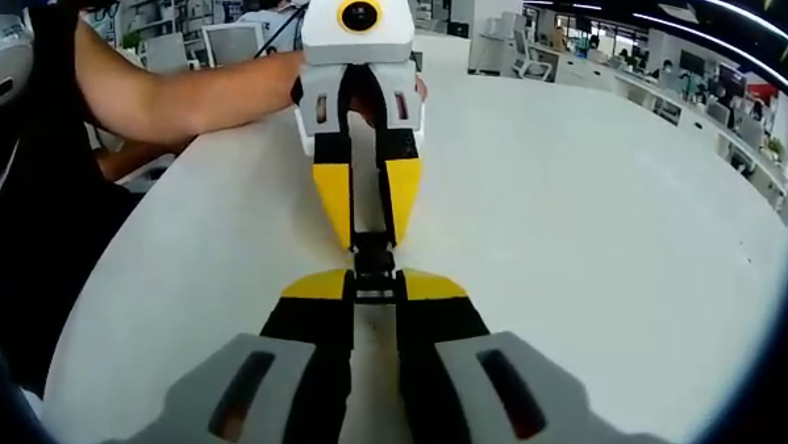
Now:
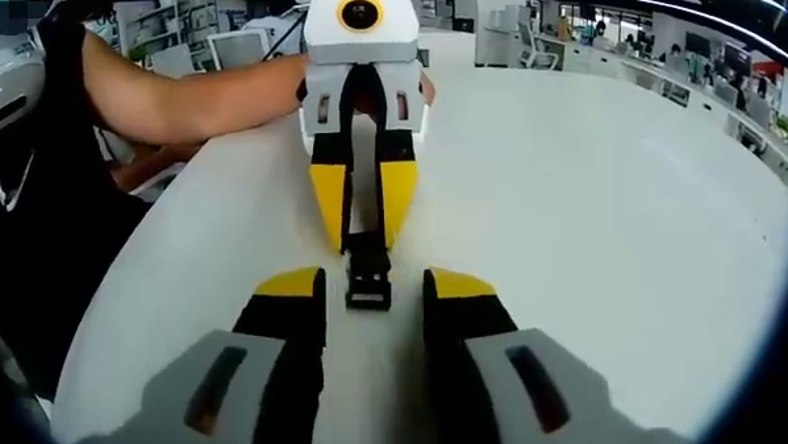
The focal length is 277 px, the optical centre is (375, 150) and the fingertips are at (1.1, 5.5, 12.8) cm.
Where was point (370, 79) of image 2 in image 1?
[366, 80]
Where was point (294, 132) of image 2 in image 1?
[288, 130]
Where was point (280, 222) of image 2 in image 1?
[274, 221]
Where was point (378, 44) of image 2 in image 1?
[375, 45]
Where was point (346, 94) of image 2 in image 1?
[342, 94]
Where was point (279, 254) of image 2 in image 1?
[275, 254]
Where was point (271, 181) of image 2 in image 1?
[263, 178]
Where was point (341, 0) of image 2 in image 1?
[341, 2]
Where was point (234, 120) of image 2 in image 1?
[226, 116]
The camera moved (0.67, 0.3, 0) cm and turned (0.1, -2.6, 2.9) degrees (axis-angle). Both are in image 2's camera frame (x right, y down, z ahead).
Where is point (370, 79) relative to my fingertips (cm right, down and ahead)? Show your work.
Same point in image 1: (366, 80)
Lens distortion: small
With the camera's turn undone = (366, 80) rotated by (-0.1, 2.6, -2.9) degrees = (375, 81)
Parallax in x = 375 - 370 = 5 px, too small to triangulate
Estimated depth ≈ 18.8 cm
Right of the camera = (x - centre x) × depth / focal length = (370 - 375) × 18.8 / 277 = -0.3 cm
Down from the camera = (y - centre y) × depth / focal length = (79 - 150) × 18.8 / 277 = -4.8 cm
From the fingertips = (right, down, depth) - fingertips = (-0.3, -4.8, 18.8) - (1.1, 5.5, 12.8) = (-1.4, -10.3, 6.0) cm
If I closed now, would that point be between the fingertips? no
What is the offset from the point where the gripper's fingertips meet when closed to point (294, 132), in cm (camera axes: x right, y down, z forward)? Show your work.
Same point in image 1: (288, 130)
Lens distortion: small
With the camera's turn undone = (288, 130) rotated by (-0.1, 2.6, -2.9) degrees = (301, 135)
Parallax in x = 301 - 294 = 7 px, too small to triangulate
Estimated depth ≈ 31.7 cm
Right of the camera ≈ -9.7 cm
Down from the camera ≈ -2.2 cm
From the fingertips = (right, down, depth) - fingertips = (-9.7, -2.2, 31.7) - (1.1, 5.5, 12.8) = (-10.8, -7.7, 18.9) cm
If I closed now, would that point be between the fingertips? no
